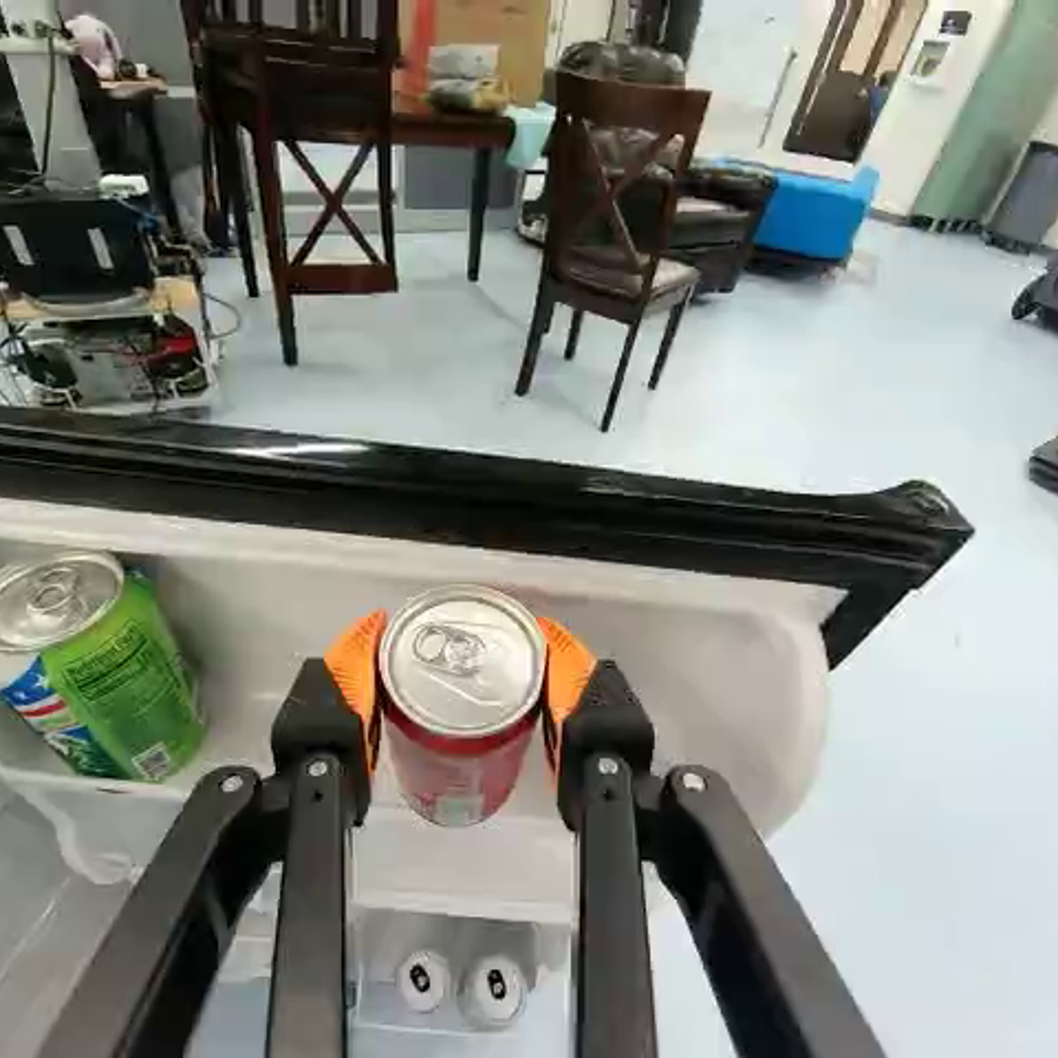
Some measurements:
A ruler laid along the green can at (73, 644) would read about 12.1 centimetres.
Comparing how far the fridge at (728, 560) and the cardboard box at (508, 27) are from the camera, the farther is the cardboard box.
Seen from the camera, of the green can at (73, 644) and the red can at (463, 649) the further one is the green can.
